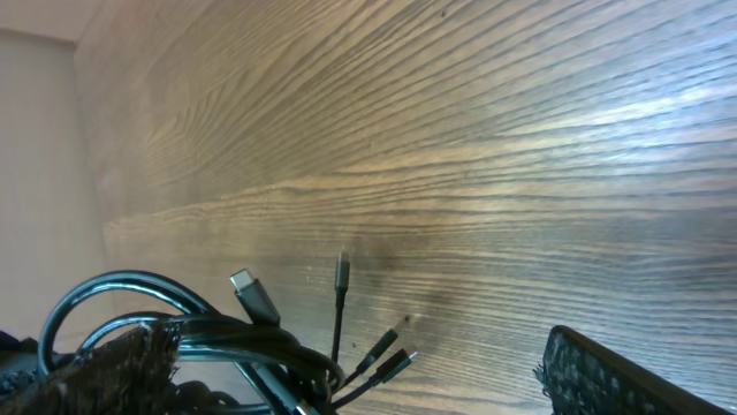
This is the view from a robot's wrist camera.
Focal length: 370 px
> Work out whether the point at 674,318 or the point at 183,268 is the more distant one.
It would be the point at 183,268.
> I'd like to know how much farther the point at 367,336 is than the point at 586,314 from where the camera is. [cm] Round it.
Around 11 centimetres, I think.
> Can you tell how far the point at 514,356 is from the camera? [cm] Round it.
Looks like 23 centimetres.
